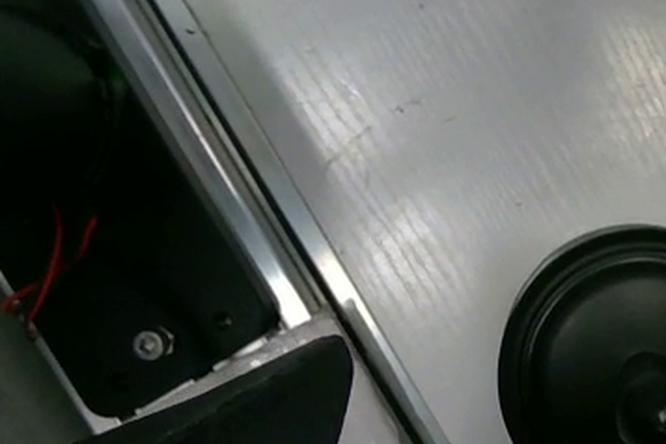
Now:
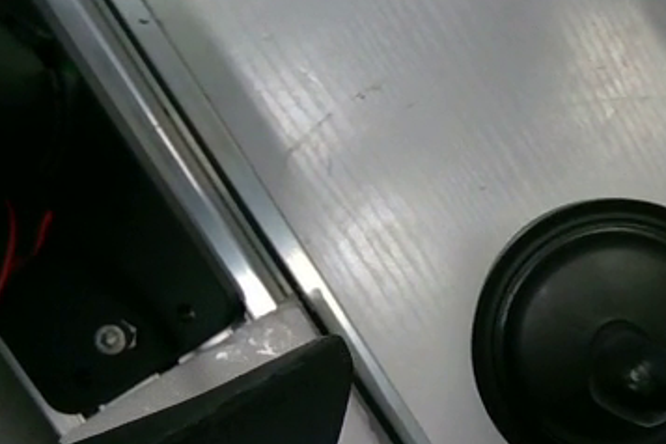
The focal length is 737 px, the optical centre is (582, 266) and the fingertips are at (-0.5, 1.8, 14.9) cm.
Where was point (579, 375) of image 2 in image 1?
[605, 404]
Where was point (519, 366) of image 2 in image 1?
[546, 394]
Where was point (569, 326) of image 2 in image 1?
[596, 355]
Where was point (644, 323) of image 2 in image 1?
out of view
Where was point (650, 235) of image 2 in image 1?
out of view
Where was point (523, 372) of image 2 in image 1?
[549, 399]
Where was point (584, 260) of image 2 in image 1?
[613, 289]
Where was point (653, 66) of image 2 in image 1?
out of view
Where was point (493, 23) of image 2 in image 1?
[533, 39]
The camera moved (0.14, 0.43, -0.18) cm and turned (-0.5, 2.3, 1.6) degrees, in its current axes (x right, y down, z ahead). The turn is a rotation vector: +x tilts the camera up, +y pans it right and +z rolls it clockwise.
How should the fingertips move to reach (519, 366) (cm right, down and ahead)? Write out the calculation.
In image 1: (546, 394)
Lens distortion: small
Corrected for the turn = (546, 394) rotated by (0.5, -2.3, -1.6) degrees = (520, 389)
Shift in y = 389 - 366 = 23 px
Pixels from centre = 389 - 266 = 123 px
Depth = (focal length * move down - pixels from centre * move ahead) / shift = (737 * 0.43 - 123 * (-0.18)) / 23 = (316.91 - (-22.14)) / 23 = 339.05 / 23 = 14.7 cm
Right of the camera = (x - centre x) * depth / focal length = (519 - 582) * 14.7 / 737 = -1.3 cm
Down from the camera = (y - centre y) * depth / focal length = (366 - 266) * 14.7 / 737 = 2.0 cm
From the fingertips = (right, down, depth) - fingertips = (-1.3, 2.0, 14.7) - (-0.5, 1.8, 14.9) = (-0.8, 0.2, -0.2) cm
Between the fingers? yes
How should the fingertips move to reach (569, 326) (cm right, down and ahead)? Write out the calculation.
In image 1: (596, 355)
Lens distortion: small
Corrected for the turn = (596, 355) rotated by (0.5, -2.3, -1.6) degrees = (569, 348)
Shift in y = 348 - 326 = 22 px
Pixels from centre = 348 - 266 = 82 px
Depth = (focal length * move down - pixels from centre * move ahead) / shift = (737 * 0.43 - 82 * (-0.18)) / 22 = (316.91 - (-14.76)) / 22 = 331.67 / 22 = 15.1 cm
Right of the camera = (x - centre x) * depth / focal length = (569 - 582) * 15.1 / 737 = -0.3 cm
Down from the camera = (y - centre y) * depth / focal length = (326 - 266) * 15.1 / 737 = 1.2 cm
From the fingertips = (right, down, depth) - fingertips = (-0.3, 1.2, 15.1) - (-0.5, 1.8, 14.9) = (0.2, -0.6, 0.2) cm
Between the fingers? maybe
